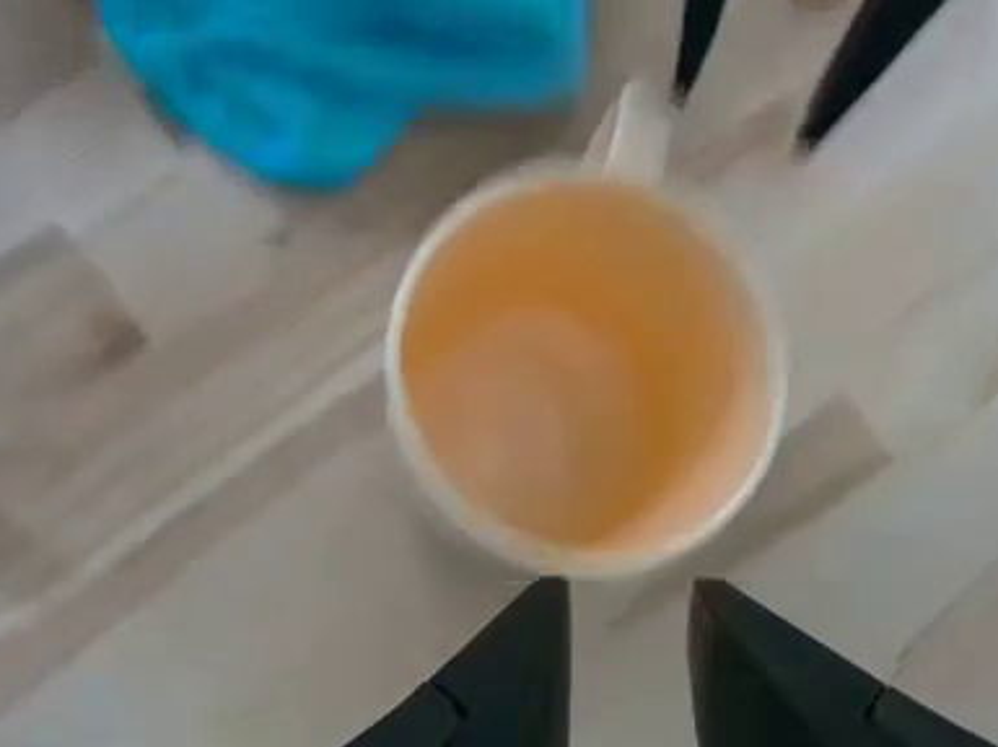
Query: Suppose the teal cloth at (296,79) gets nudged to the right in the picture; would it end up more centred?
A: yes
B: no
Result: A: yes
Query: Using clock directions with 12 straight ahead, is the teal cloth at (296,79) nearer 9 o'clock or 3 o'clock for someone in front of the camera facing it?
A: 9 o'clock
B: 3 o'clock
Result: B: 3 o'clock
